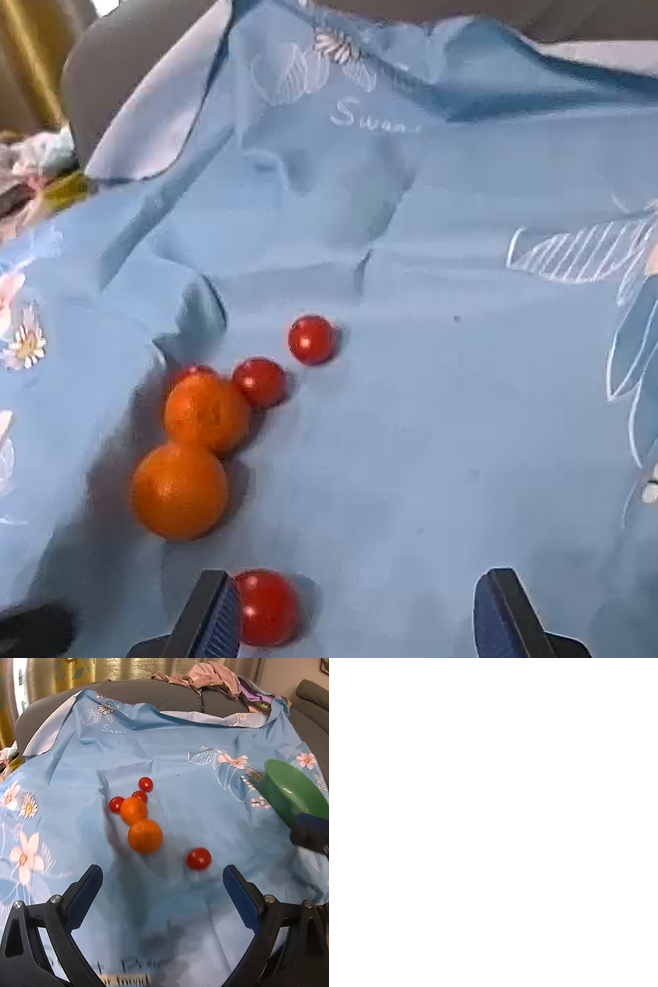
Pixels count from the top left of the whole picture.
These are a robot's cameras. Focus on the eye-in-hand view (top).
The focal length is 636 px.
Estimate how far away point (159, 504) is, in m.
0.258
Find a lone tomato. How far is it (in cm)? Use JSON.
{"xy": [266, 605], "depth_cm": 22.7}
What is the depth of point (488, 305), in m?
0.343
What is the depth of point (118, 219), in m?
0.524
